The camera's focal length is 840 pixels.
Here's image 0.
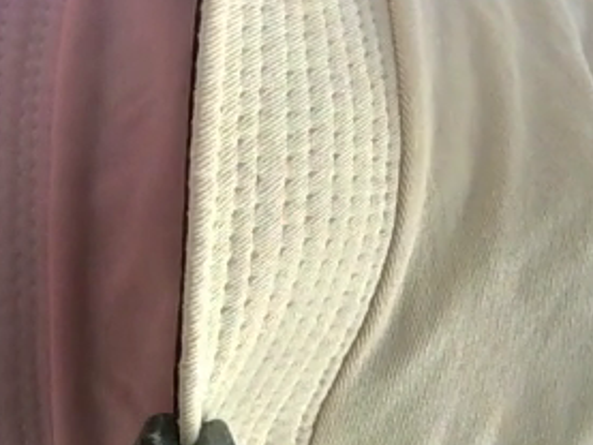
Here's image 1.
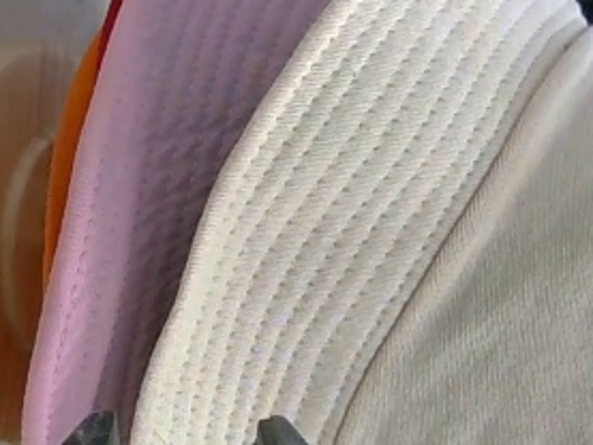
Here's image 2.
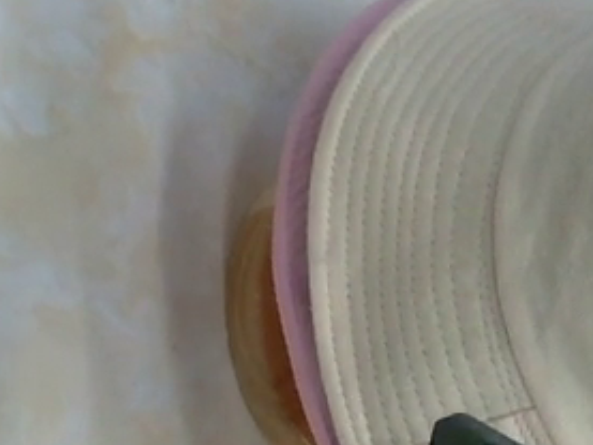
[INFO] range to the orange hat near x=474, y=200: 256 mm
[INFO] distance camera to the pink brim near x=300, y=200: 284 mm
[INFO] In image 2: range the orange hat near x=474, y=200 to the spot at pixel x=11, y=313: 154 mm
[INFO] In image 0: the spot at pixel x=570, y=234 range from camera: 175 mm
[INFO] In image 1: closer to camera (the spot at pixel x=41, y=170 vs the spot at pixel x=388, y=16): the spot at pixel x=388, y=16
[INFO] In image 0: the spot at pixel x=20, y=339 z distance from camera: 148 mm
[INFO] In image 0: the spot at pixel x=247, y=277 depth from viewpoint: 141 mm
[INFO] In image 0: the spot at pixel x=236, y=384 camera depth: 146 mm
